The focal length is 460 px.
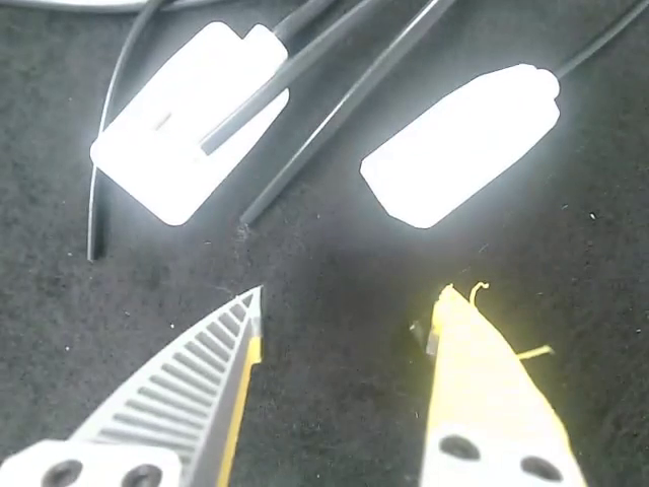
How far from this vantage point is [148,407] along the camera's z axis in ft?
0.279

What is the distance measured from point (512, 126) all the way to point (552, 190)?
0.042 meters

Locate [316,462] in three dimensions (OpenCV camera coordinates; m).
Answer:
(0.001, 0.080, 0.164)

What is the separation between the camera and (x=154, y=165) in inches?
4.71

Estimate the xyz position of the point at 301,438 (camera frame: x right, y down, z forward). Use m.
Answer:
(-0.004, 0.071, 0.162)

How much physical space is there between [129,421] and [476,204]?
117 millimetres

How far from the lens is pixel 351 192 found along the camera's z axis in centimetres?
14.6

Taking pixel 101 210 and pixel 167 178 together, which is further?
pixel 101 210

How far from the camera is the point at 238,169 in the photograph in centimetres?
14.2

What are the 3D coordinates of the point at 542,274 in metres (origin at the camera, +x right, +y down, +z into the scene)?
(0.077, 0.013, 0.156)

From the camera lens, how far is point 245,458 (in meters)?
0.162

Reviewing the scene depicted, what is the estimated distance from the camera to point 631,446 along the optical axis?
174 millimetres

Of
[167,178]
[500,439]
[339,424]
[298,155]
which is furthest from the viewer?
[339,424]

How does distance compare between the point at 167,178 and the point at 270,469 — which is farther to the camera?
the point at 270,469

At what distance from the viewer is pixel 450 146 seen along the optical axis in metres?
0.119

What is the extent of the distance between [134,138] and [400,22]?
0.270 ft

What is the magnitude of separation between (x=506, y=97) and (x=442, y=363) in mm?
68

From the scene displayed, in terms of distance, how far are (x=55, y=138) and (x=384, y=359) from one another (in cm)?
12.6

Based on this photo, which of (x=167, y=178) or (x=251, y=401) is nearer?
(x=167, y=178)

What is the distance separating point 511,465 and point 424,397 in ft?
0.313

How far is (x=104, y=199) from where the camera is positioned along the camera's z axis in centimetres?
14.2

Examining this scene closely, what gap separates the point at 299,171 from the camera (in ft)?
0.471

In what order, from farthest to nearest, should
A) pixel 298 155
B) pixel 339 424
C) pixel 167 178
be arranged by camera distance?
pixel 339 424 > pixel 298 155 > pixel 167 178
